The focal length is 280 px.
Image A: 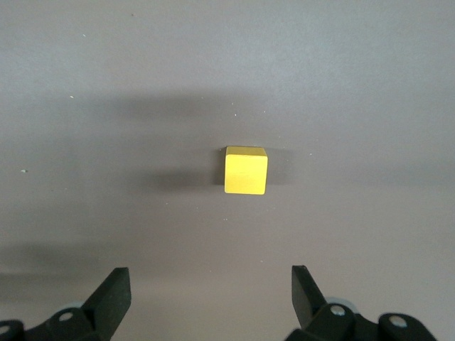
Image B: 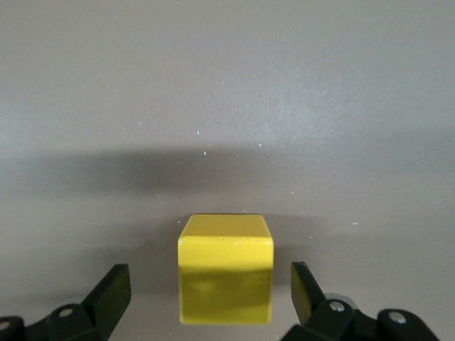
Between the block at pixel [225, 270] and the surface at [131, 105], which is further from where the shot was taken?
surface at [131, 105]
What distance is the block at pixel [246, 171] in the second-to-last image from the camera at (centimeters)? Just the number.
33.4
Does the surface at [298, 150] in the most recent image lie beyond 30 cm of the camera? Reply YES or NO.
NO
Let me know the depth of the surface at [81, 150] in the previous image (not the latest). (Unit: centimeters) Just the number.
37.9
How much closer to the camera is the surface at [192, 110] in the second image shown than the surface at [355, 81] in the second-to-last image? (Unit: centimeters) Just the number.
15.3
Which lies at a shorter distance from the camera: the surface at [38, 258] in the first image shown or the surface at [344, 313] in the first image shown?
surface at [344, 313] in the first image shown
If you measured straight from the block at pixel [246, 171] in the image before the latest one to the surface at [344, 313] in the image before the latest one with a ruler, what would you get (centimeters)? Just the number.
23.9
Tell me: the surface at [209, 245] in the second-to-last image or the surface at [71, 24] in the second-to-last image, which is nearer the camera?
surface at [71, 24] in the second-to-last image
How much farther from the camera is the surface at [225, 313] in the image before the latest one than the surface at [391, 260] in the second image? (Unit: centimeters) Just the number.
25.8
